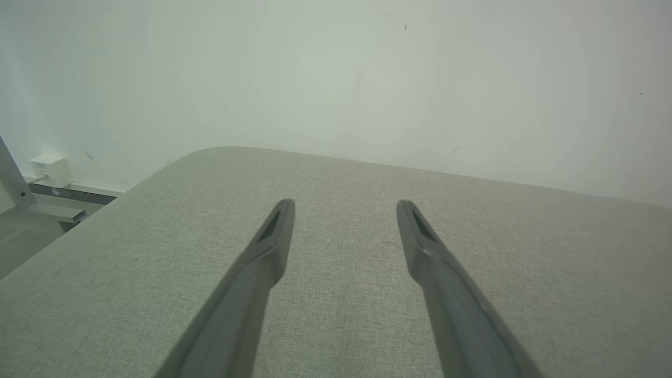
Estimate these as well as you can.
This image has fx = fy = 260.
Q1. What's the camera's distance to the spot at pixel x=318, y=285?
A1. 23.1 centimeters

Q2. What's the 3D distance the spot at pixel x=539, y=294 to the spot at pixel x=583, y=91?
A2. 58.0 centimeters

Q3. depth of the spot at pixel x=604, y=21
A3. 47.8 centimeters

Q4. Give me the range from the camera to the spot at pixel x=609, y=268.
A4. 27.5 centimeters

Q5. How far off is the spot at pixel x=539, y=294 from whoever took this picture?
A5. 24.0 centimeters

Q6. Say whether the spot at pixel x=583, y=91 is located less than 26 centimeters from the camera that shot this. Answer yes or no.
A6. No

